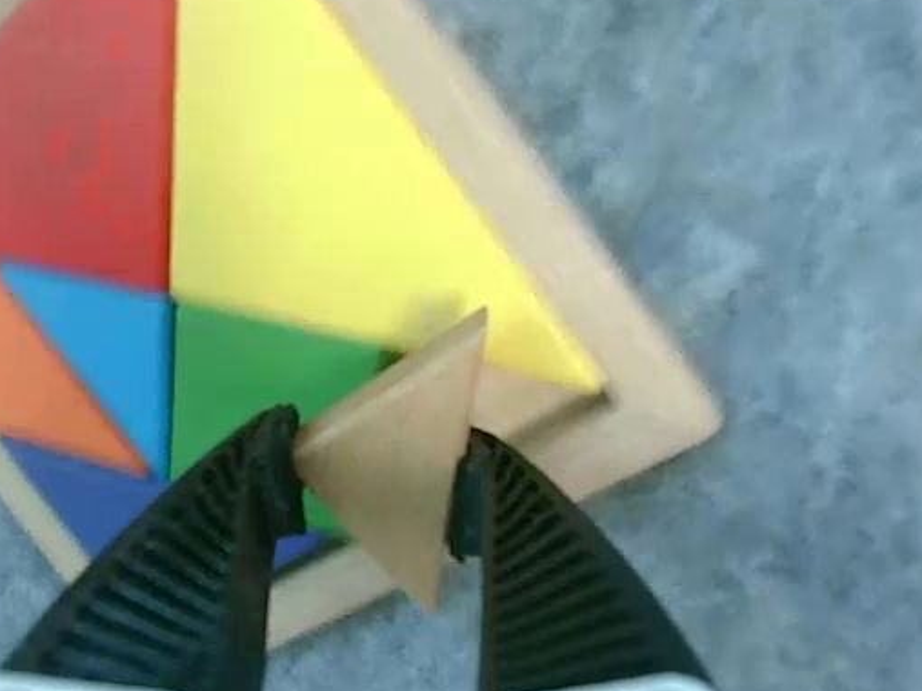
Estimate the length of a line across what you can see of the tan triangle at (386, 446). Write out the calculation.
Actual span ~ 2.2 cm
Opposite edges: (301, 429), (456, 460)
Apparent span = sqrt((456 - 301)**2 + (460 - 429)**2) = 158 px
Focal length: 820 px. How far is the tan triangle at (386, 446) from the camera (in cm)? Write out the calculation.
Depth = focal length * actual span / apparent span = 820 * 2.2 / 158 = 11.4 cm
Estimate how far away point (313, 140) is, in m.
0.118
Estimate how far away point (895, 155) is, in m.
0.104
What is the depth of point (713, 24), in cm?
10.6
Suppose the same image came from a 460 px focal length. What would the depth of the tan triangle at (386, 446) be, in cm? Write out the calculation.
Depth = focal length * actual span / apparent span = 460 * 2.2 / 158 = 6.4 cm
